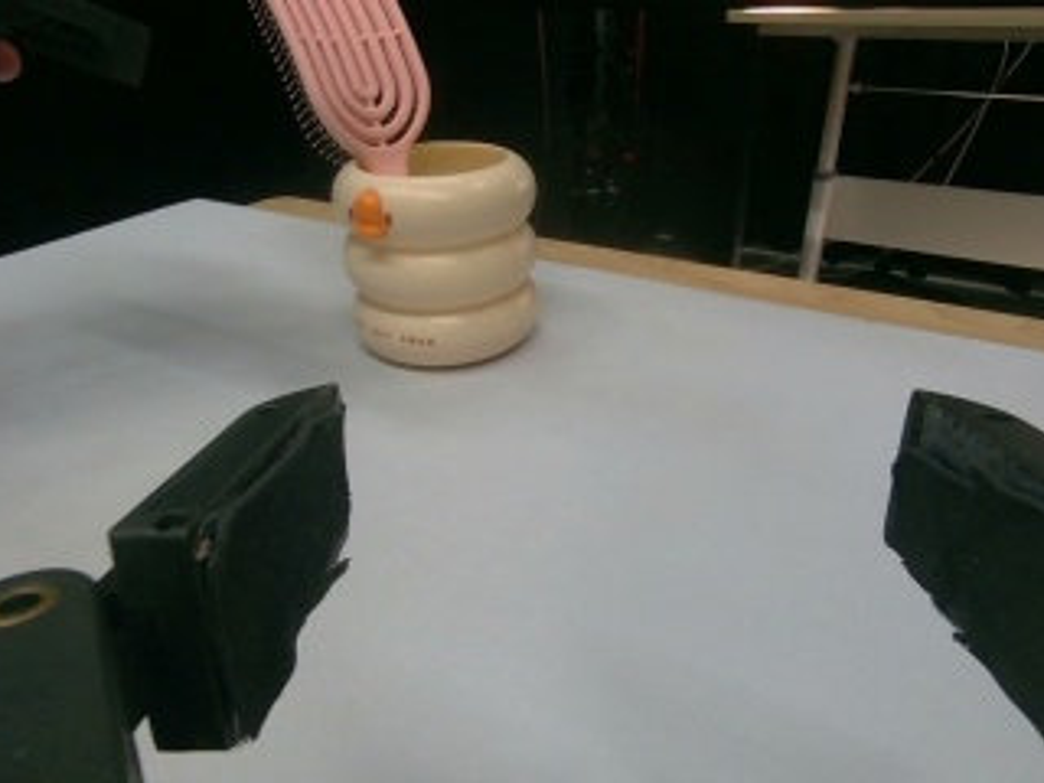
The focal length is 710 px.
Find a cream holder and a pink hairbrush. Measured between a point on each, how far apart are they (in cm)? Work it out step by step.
Cream holder: pixel (438, 239), depth ~ 33.1 cm
Pink hairbrush: pixel (344, 47), depth ~ 31.2 cm
Difference across the image ~ 9.0 cm
Depth difference = 33.1 - 31.2 = 1.9 cm
Total distance = sqrt(difference across the image**2 + depth difference**2) = sqrt(9.0**2 + 1.9**2) = 9.2 cm
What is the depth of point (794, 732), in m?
0.192
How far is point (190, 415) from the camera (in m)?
0.337
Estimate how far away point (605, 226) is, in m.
2.027
